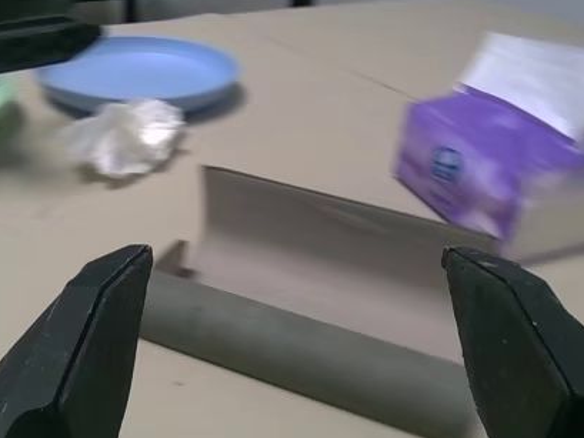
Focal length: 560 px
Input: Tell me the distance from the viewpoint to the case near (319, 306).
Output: 29.0 cm
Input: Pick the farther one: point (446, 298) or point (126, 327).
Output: point (446, 298)
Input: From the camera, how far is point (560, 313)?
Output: 9.7 cm
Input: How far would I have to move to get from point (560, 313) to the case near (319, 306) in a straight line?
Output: 19.8 cm
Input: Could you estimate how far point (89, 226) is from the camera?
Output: 32.1 cm
